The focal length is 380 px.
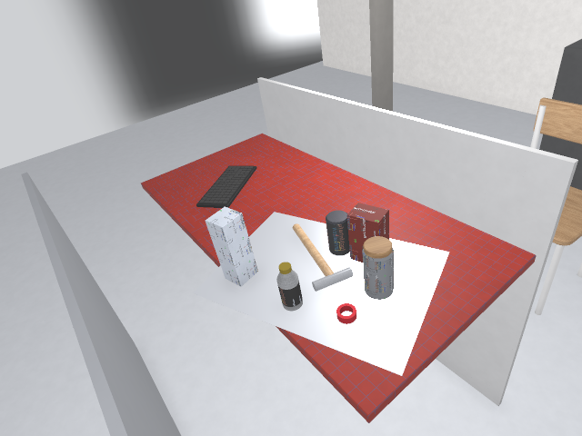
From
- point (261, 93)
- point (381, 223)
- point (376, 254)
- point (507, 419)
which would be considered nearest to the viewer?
point (376, 254)

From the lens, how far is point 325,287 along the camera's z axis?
1.002 metres

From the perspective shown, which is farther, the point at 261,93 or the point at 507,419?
the point at 261,93

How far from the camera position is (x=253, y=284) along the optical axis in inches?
41.90

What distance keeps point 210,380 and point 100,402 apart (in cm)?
124.2

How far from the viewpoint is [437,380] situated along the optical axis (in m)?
1.586

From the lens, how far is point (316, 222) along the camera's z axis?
1.254 metres

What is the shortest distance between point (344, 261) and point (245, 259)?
11.02 inches

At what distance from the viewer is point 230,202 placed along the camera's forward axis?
1422 millimetres

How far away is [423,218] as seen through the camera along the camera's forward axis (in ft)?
3.895

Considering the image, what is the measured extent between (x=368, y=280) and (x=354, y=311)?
82 mm

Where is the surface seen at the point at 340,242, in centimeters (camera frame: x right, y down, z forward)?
(14.0, 7.1, 107.2)

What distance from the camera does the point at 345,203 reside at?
132.4 centimetres

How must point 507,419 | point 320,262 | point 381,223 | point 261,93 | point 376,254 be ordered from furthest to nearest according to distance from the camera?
point 261,93 → point 507,419 → point 320,262 → point 381,223 → point 376,254

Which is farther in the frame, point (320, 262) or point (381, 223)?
point (320, 262)

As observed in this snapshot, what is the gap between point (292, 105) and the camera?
1.690 m

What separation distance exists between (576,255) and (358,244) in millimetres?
1698

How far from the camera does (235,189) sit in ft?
4.866

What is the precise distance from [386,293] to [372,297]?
38mm

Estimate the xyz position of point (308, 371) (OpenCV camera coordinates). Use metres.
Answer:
(0.080, 0.696, 1.718)

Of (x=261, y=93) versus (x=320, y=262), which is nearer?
(x=320, y=262)

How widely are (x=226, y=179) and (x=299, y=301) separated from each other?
76.5 centimetres

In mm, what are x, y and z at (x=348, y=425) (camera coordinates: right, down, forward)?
(229, 823, 1499)
